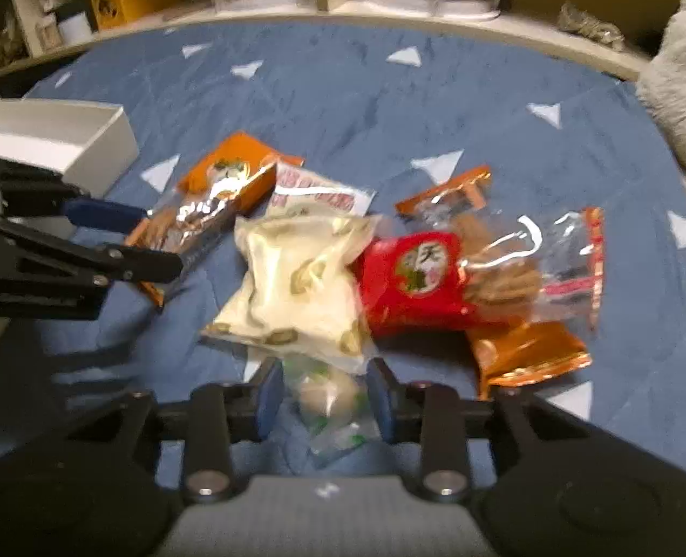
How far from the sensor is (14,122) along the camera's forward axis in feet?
1.036

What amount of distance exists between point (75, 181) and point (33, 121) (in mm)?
179

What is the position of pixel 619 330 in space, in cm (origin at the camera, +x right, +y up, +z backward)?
(15.6, -2.9, -18.5)

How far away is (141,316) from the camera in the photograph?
0.697 ft

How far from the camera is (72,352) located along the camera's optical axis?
0.646ft

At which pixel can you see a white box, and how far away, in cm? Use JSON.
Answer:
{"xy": [100, 151], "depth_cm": 24.8}

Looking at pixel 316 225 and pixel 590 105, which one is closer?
pixel 316 225

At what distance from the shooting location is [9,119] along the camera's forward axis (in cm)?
31.5

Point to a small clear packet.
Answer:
[327,393]

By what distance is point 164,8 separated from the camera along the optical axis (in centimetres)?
61.5

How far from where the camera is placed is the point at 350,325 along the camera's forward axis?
0.183 m

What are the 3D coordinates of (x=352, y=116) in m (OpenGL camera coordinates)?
(0.008, 0.129, -0.301)

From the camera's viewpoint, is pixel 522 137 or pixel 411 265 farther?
pixel 522 137

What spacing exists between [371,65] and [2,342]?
1.275ft

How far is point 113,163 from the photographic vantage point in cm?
26.9

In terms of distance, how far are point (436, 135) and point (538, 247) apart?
0.508ft

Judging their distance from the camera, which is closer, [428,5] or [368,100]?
[368,100]

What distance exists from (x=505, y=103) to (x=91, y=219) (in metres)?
0.325

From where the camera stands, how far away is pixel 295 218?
0.209 metres

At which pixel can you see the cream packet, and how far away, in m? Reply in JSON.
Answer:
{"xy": [294, 281], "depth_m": 0.191}
